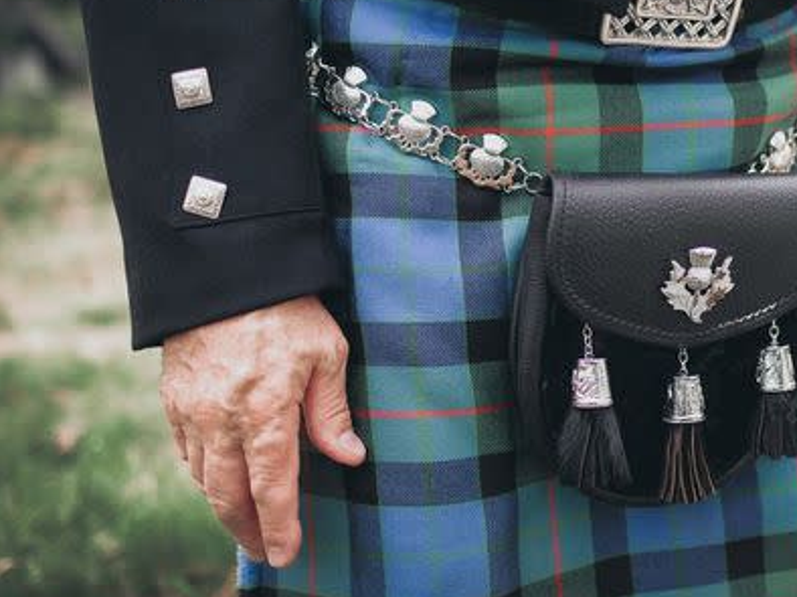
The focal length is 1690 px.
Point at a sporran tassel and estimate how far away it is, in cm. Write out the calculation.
Pixel: (591, 428)
Opposite edges: (585, 324), (595, 486)
Size in pixels = sqrt((595 - 585)^2 + (486 - 324)^2) = 162 px
True size: about 10.1 cm
Distance from the camera = focal length * true size / size in pixels = 1690 * 10.1 / 162 = 105.4 cm
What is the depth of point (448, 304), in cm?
105.9
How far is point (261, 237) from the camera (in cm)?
101.1
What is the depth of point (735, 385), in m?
1.141
